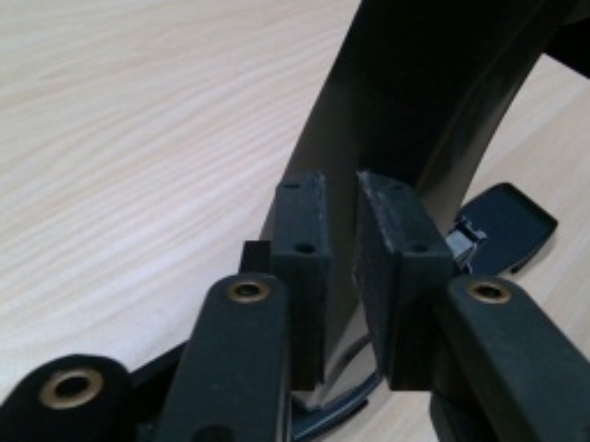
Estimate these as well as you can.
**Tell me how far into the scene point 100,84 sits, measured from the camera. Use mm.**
341

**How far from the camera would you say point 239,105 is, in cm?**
35.3

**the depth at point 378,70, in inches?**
4.5

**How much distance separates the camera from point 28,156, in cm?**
28.9

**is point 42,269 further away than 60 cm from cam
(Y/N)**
N

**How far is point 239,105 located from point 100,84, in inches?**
3.7

